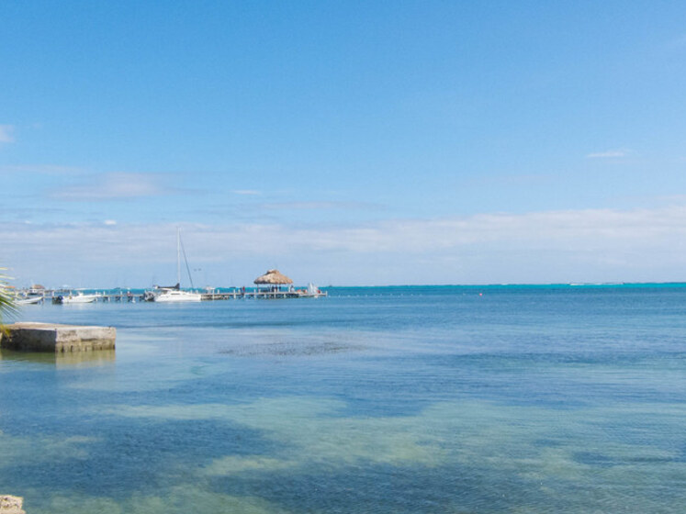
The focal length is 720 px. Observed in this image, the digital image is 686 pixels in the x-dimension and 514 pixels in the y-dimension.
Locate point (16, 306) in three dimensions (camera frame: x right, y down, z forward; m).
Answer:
(-2.04, 0.31, 4.33)

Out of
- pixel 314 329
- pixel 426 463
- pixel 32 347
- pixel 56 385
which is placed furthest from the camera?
pixel 314 329

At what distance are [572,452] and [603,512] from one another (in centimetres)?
293

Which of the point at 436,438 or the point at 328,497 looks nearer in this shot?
the point at 328,497

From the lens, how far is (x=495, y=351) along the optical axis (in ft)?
95.5

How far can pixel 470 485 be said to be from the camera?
9417 millimetres

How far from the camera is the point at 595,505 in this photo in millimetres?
8731

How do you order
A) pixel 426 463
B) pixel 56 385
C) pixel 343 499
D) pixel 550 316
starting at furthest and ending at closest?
pixel 550 316 → pixel 56 385 → pixel 426 463 → pixel 343 499

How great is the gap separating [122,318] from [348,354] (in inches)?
1432

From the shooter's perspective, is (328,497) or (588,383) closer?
(328,497)

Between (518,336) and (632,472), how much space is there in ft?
92.0

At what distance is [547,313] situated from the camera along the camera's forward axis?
67.7 meters

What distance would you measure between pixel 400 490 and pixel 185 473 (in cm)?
296

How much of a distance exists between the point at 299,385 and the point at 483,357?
1001cm

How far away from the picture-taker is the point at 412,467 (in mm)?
10266

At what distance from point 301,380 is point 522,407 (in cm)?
623

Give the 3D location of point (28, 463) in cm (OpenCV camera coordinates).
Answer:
(-452, 299, 995)

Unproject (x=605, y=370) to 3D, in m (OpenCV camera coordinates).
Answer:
(7.86, 3.42, 22.38)

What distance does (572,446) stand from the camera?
11800mm

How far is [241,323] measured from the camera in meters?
50.3

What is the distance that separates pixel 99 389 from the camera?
1730 cm

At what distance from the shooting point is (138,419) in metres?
13.5

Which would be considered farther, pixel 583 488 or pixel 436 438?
pixel 436 438
